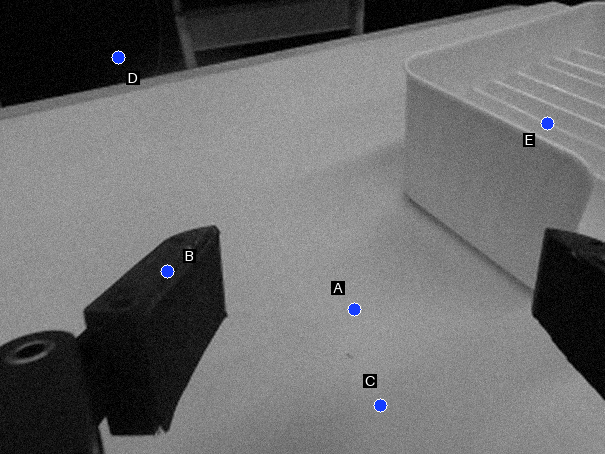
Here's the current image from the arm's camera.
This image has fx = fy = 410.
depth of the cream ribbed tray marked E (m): 0.231
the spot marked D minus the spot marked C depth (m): 1.272
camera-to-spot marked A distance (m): 0.220
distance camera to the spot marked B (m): 0.078
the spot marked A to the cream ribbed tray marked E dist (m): 0.158
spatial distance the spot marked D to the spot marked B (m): 1.609
